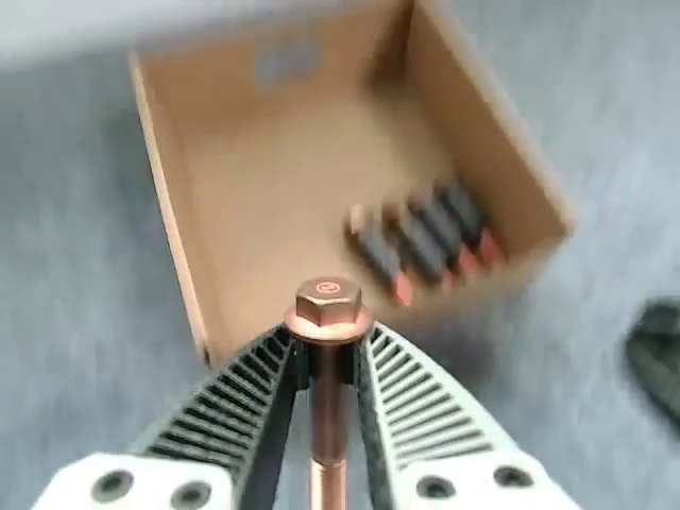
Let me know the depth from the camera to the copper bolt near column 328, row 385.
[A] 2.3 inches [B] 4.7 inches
B

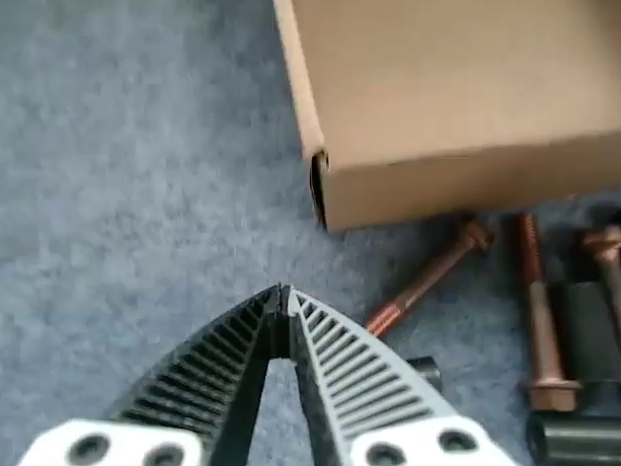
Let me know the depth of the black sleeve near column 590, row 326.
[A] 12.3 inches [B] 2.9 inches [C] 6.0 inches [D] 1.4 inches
C

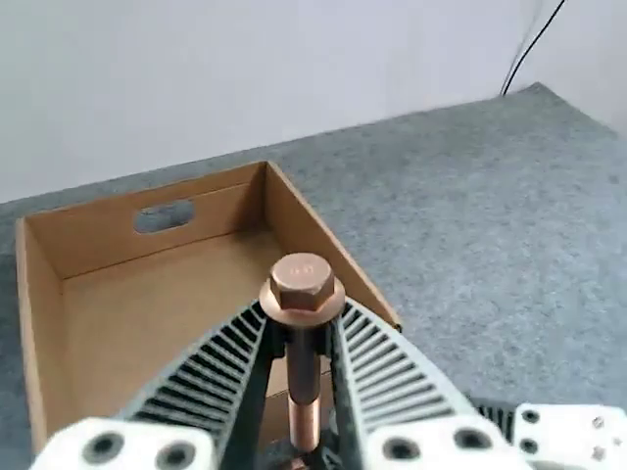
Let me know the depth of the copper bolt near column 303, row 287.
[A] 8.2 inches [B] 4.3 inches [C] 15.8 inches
B

